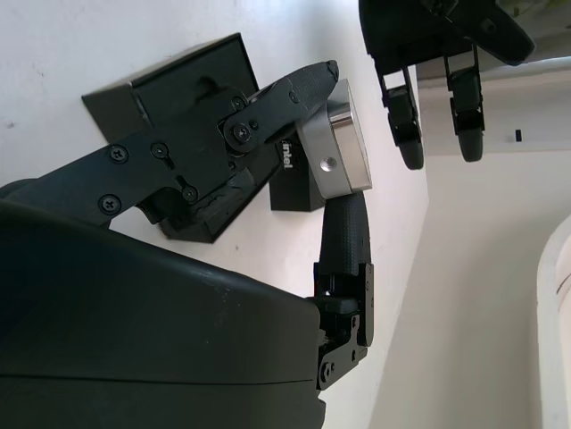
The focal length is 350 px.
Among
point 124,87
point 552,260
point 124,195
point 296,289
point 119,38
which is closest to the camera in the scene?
point 124,195

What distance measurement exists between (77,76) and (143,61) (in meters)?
0.04

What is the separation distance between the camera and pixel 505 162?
1.18 m

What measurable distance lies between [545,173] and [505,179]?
0.360 feet

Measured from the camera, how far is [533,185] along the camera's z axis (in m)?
1.09

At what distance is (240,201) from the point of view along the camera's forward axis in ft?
0.69

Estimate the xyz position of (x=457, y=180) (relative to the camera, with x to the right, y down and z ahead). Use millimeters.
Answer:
(574, -121, 1220)

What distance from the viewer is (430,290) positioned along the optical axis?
102.0 cm

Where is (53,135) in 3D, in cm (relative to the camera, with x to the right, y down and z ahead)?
(-10.5, -3.5, 15.3)

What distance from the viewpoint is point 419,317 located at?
3.208 ft

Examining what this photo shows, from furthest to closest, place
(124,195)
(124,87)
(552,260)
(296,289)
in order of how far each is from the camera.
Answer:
(552,260)
(296,289)
(124,87)
(124,195)

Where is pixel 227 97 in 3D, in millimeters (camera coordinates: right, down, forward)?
(-17, -31, 92)

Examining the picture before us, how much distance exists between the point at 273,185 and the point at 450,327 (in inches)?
32.78

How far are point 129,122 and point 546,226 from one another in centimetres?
116.0

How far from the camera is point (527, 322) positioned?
0.86 meters

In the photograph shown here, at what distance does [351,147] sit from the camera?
129 millimetres

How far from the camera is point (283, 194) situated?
29.4 centimetres

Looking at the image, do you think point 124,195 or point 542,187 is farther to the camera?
point 542,187

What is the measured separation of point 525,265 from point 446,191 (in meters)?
0.36

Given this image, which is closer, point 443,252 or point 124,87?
point 124,87

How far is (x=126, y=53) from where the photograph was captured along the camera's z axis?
178 mm

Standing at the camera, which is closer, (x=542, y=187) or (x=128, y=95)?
(x=128, y=95)

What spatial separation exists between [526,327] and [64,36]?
103.2 centimetres
